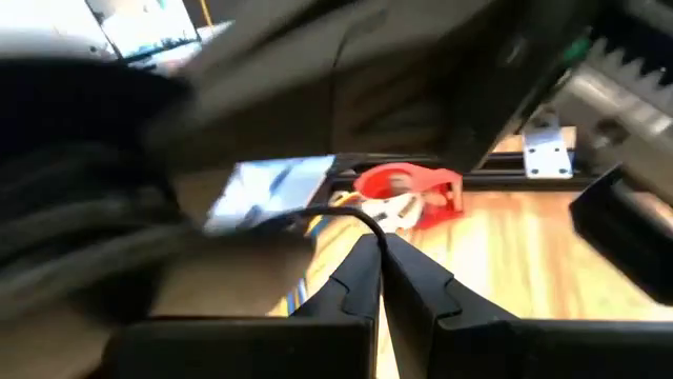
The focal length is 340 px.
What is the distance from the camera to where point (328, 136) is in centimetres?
7.9

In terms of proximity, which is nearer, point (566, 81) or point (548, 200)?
point (566, 81)

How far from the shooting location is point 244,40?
2.81 inches

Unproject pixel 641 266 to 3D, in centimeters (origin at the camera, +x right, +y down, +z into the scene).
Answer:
(8.1, 2.0, 9.0)

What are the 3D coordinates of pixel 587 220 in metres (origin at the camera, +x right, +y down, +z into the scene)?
(0.072, 0.008, 0.097)

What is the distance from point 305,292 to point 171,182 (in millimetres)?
351

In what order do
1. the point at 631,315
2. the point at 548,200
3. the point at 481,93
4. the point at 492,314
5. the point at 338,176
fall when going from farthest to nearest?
the point at 338,176
the point at 548,200
the point at 631,315
the point at 481,93
the point at 492,314

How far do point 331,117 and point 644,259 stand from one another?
9.2 cm

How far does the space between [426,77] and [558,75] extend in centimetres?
3.1

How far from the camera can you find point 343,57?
0.222 feet

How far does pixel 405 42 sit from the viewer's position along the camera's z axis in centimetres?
6.8

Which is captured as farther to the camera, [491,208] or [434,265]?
[491,208]

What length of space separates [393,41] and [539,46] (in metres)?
0.028

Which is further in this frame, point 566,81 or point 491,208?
point 491,208

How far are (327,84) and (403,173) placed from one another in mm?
394

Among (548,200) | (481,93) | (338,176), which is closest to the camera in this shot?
(481,93)

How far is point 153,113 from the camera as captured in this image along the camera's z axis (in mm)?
62

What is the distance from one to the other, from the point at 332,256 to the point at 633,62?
0.391 metres

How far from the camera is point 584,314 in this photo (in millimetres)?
300

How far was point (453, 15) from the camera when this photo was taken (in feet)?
0.218

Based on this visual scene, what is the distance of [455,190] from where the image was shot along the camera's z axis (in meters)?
0.452

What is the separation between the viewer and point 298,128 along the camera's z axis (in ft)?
0.241

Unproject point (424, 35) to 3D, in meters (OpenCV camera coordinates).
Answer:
(0.017, -0.032, 0.068)
